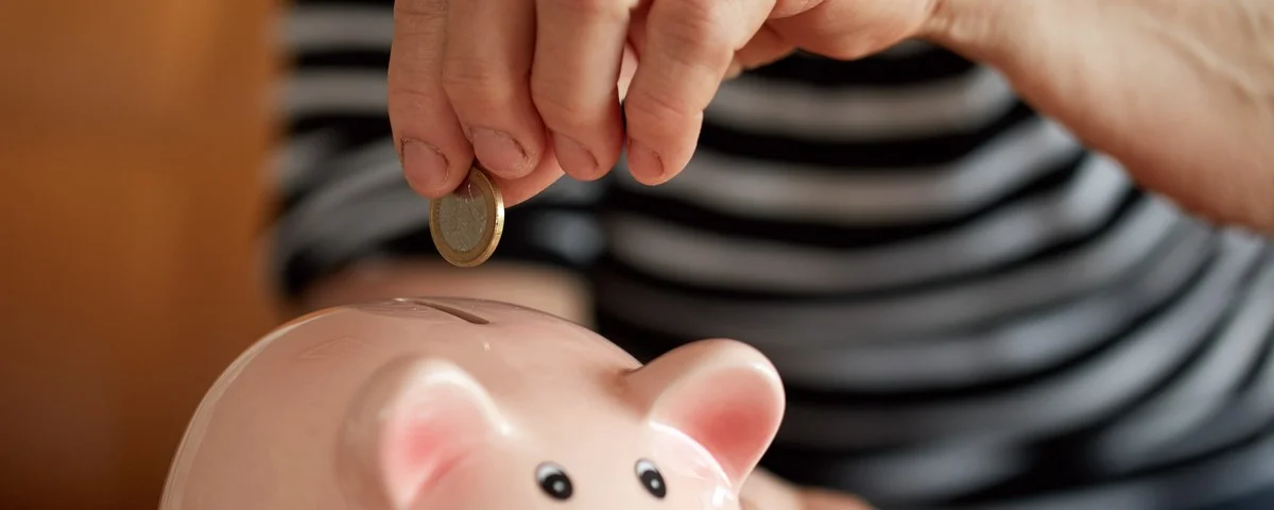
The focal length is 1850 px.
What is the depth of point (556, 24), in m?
0.408
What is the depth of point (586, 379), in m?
0.405
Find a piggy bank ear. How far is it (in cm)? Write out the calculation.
Pixel: (715, 401)
Opposite edges: (650, 362), (773, 435)
Size in pixels = √((773 − 650)² + (435 − 362)²) = 143 px
Physical size ≈ 3.2 cm
Distance from the camera = focal length × physical size / size in pixels = 1850 × 3.2 / 143 = 41.4 cm
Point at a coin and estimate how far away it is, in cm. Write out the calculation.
Pixel: (467, 221)
Opposite edges: (453, 264), (484, 172)
Size in pixels = √((484 − 453)² + (264 − 172)²) = 97 px
Physical size ≈ 2.3 cm
Distance from the camera = focal length × physical size / size in pixels = 1850 × 2.3 / 97 = 43.9 cm
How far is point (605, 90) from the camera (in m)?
0.417
